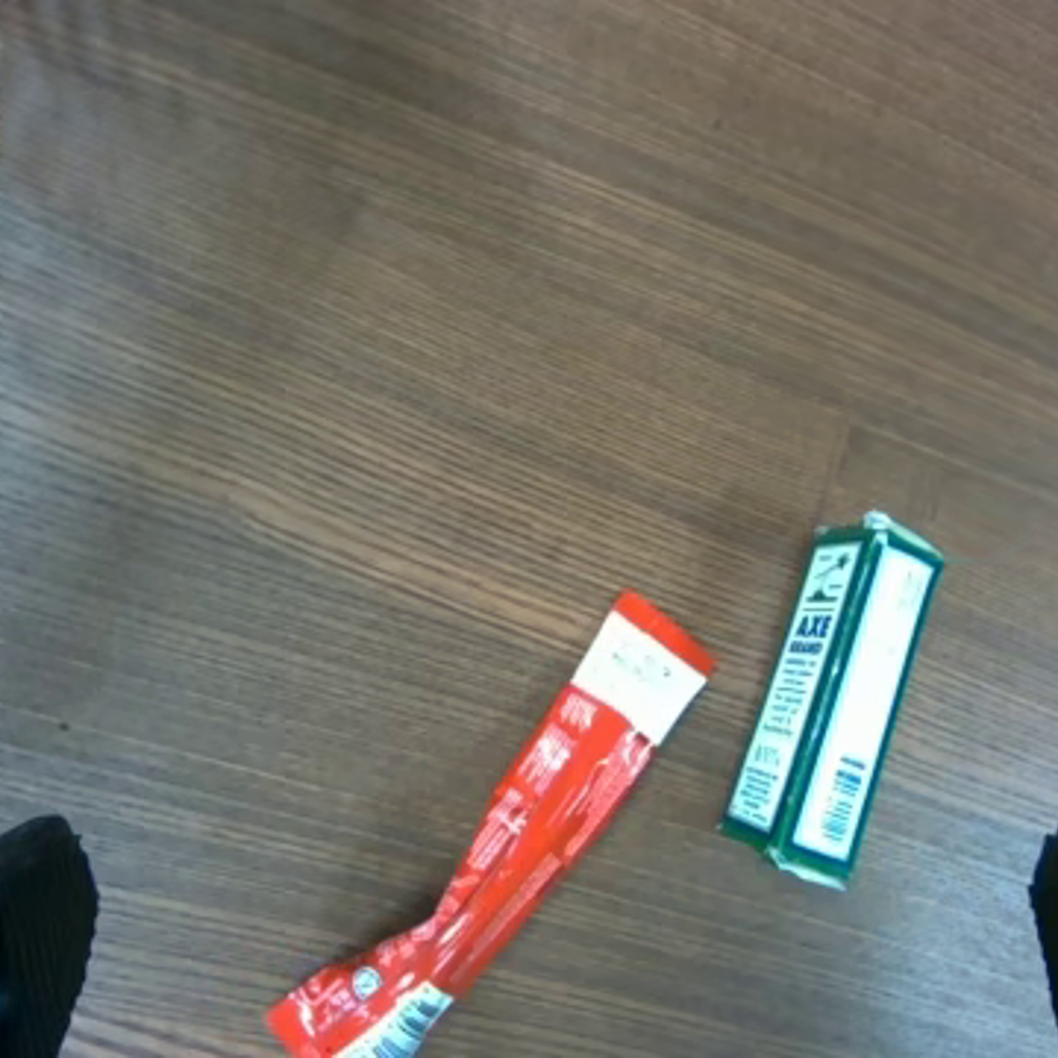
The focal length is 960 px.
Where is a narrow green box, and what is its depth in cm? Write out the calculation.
Location: (850, 645)
Opposite edges: (781, 864), (893, 524)
Size in the image = sqrt((893 - 781)^2 + (864 - 524)^2) = 358 px
True size ≈ 9.8 cm
Depth = focal length * true size / size in the image = 960 * 9.8 / 358 = 26.3 cm
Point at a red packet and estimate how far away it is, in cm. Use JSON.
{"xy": [362, 1012], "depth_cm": 23.8}
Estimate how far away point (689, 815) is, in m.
0.276
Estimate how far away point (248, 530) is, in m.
0.252
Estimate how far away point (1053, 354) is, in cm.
32.9
